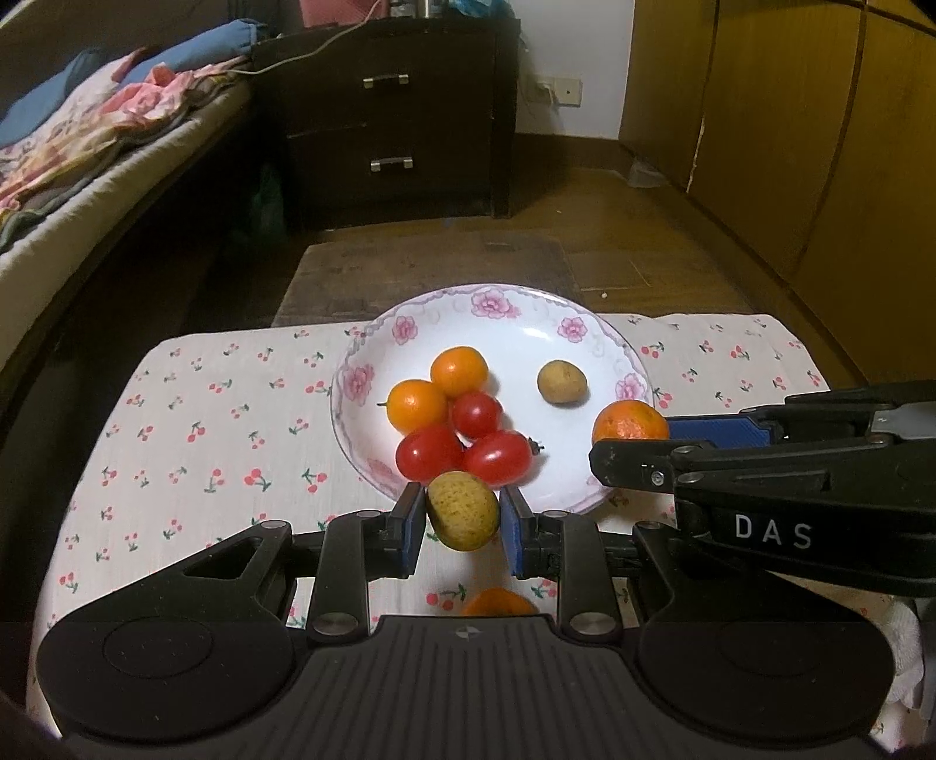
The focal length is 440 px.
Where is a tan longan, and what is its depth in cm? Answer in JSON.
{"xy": [560, 380], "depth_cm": 25.2}
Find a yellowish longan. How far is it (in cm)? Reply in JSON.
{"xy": [463, 510], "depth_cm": 14.4}
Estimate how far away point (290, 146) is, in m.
0.790
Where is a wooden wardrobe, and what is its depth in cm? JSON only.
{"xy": [790, 116], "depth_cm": 51.5}
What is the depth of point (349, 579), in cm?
7.4
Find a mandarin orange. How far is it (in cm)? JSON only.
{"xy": [629, 421], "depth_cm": 16.8}
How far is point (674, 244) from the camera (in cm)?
95.9
